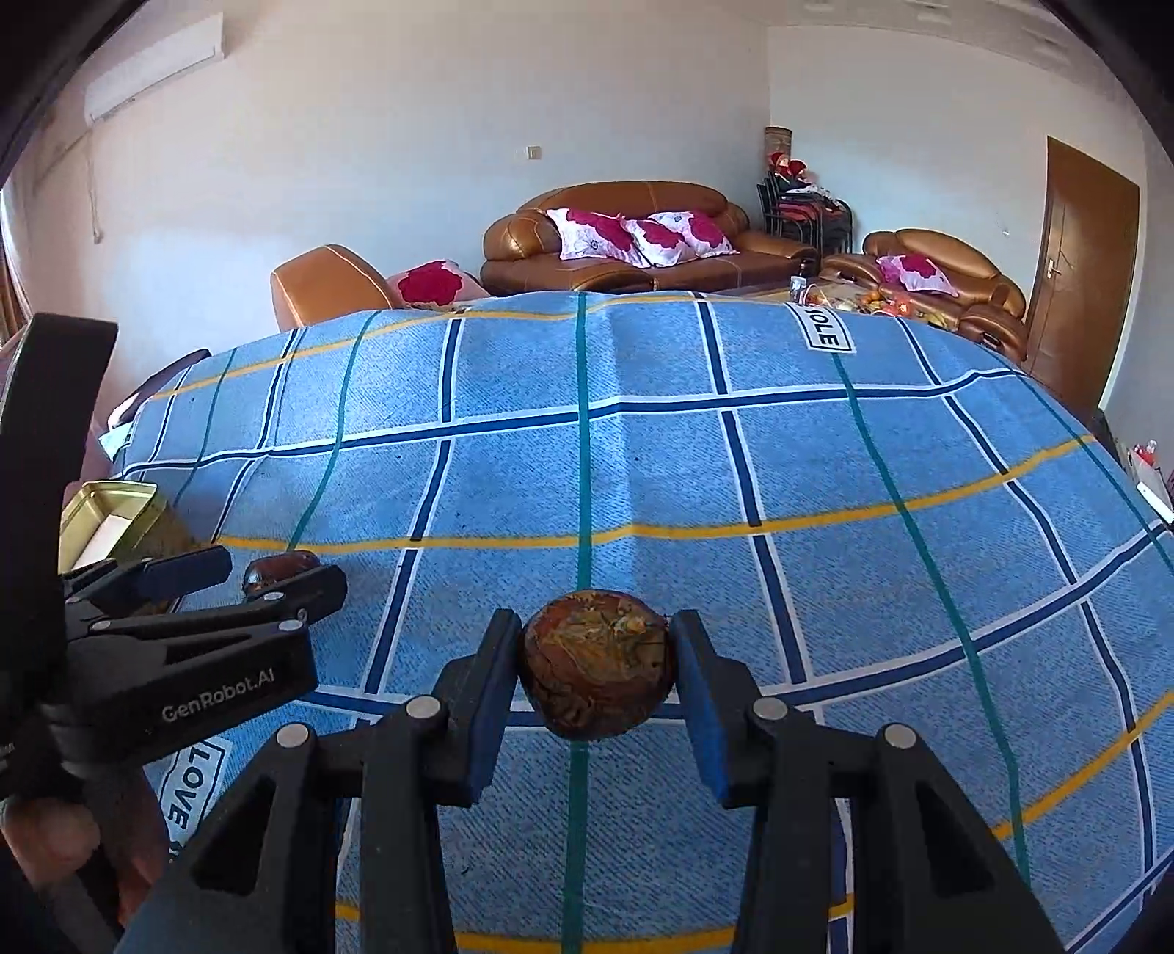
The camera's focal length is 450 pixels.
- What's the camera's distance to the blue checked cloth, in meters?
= 0.191
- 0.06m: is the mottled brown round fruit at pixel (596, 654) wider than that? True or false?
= False
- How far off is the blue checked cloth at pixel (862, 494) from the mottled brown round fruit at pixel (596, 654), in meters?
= 0.163
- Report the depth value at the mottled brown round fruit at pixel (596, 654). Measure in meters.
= 0.101
